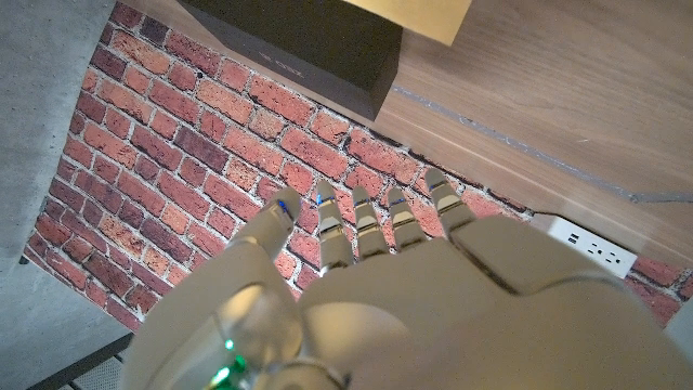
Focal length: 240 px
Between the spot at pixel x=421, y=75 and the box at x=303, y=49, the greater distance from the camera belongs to the spot at pixel x=421, y=75.
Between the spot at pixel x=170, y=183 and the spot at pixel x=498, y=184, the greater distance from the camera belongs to the spot at pixel x=170, y=183.
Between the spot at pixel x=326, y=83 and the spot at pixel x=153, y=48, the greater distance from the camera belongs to the spot at pixel x=153, y=48.
